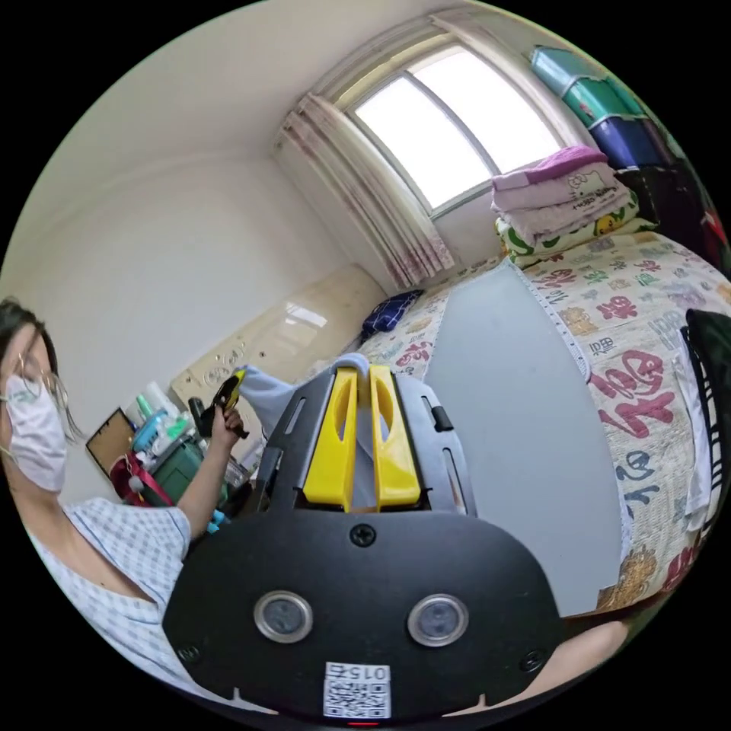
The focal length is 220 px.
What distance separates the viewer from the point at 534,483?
304 mm

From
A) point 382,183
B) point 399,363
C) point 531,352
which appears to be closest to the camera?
point 531,352

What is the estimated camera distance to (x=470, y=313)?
43.59 inches

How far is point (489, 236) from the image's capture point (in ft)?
5.399

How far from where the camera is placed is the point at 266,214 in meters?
1.867

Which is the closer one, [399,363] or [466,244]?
[399,363]

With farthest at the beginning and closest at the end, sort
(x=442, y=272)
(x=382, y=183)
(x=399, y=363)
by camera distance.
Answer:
(x=442, y=272) > (x=382, y=183) > (x=399, y=363)

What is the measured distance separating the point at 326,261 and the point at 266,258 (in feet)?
2.461

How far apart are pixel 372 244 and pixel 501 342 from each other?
204.7cm

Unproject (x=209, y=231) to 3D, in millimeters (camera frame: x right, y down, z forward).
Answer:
(-1417, -1282, 1437)

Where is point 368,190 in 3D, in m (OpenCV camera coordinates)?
(0.066, -1.927, 1.833)

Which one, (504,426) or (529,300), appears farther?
(529,300)

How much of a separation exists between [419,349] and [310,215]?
7.796ft

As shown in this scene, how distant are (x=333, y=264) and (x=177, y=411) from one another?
2198 millimetres

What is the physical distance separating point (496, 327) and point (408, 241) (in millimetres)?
1647

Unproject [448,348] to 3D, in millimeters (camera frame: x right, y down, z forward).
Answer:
(397, -103, 941)

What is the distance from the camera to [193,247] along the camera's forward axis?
1332 millimetres

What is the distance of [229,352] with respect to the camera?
1.407 m

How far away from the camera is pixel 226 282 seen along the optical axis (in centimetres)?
151.9

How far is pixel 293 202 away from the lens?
84.08 inches

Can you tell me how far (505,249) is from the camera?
4.900 ft

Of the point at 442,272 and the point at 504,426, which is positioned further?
the point at 442,272

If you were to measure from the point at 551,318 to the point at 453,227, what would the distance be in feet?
5.631
